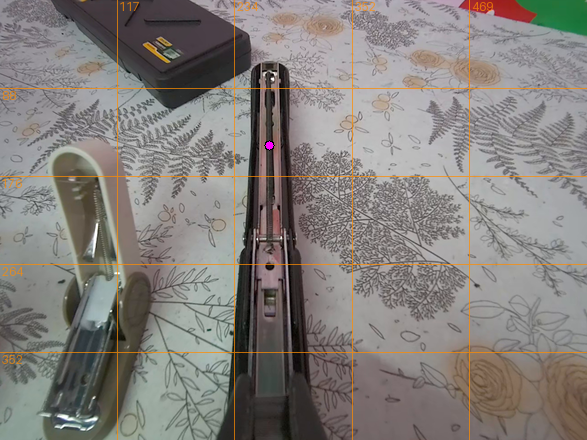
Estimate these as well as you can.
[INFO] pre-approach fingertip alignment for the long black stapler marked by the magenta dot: right: 0.0 centimeters, then up: 4.5 centimeters
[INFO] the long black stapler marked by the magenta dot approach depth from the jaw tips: 11.2 centimeters
